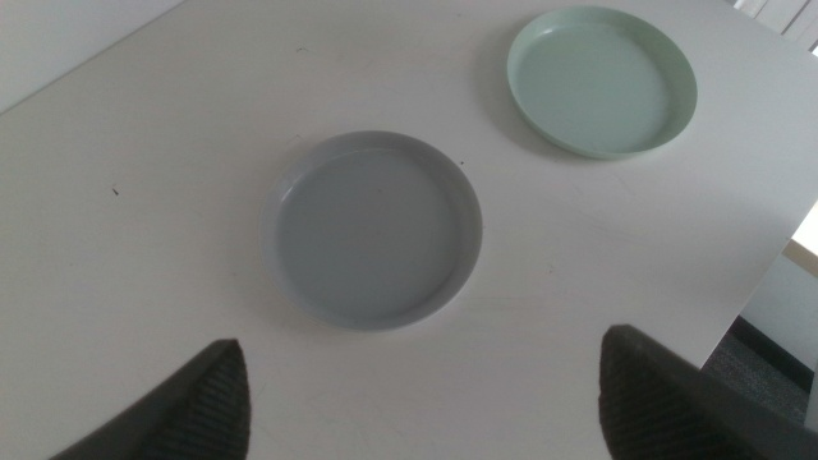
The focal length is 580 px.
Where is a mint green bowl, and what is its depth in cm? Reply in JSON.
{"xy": [601, 72], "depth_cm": 62.4}
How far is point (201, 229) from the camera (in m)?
0.514
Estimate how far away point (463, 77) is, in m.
0.620
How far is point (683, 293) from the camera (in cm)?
49.6
